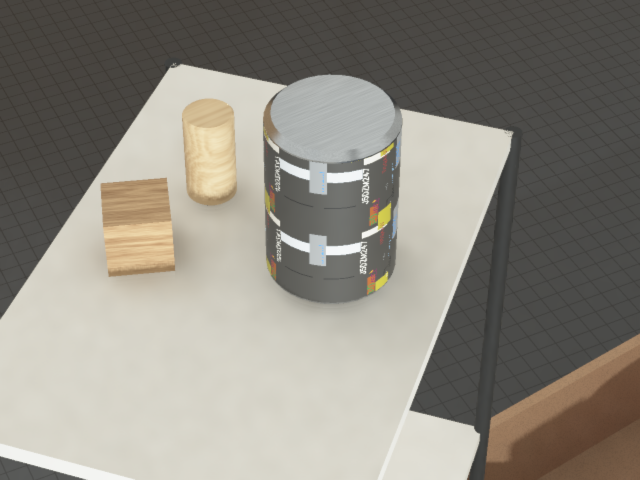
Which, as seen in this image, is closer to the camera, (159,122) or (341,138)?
(341,138)

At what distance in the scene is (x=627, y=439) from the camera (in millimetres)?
1594

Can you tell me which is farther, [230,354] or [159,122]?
[159,122]

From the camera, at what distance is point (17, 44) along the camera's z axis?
6.830 ft

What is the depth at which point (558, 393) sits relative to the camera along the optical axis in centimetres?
148.6

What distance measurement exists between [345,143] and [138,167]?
0.200 metres

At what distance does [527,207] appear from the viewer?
185.3 centimetres

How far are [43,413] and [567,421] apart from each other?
2.531 feet

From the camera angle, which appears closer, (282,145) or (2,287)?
(282,145)

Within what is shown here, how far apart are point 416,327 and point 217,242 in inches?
5.21

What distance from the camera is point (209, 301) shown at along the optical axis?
0.920m

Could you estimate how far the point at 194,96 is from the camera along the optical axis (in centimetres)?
106.0

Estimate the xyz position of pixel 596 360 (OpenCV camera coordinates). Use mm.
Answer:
(254, 111, 1511)

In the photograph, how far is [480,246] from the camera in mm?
1804

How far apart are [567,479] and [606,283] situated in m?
0.282

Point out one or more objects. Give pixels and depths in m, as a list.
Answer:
- cylinder (209, 151): 0.951 m
- block (137, 227): 0.912 m

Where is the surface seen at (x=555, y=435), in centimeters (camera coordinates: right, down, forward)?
(21.9, 18.2, 152.9)

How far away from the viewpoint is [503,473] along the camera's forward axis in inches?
59.43
